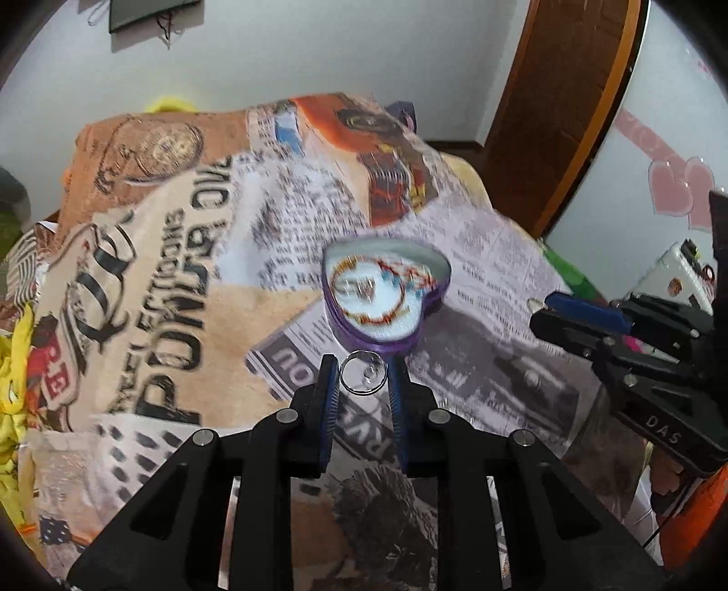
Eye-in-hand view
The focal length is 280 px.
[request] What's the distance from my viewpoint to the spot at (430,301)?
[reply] 19.2 centimeters
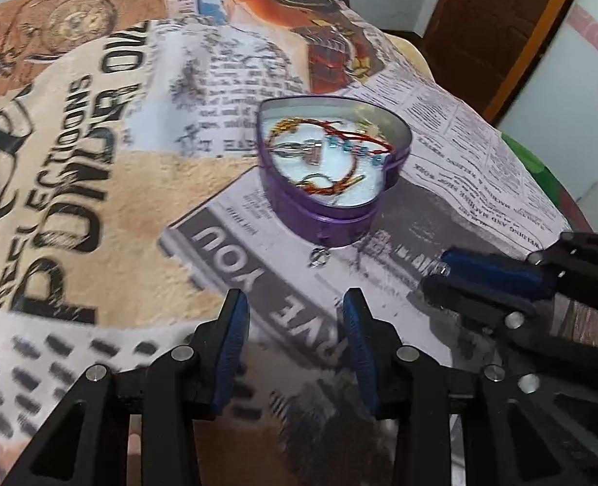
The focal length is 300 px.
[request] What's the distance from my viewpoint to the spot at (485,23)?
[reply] 114.1 centimeters
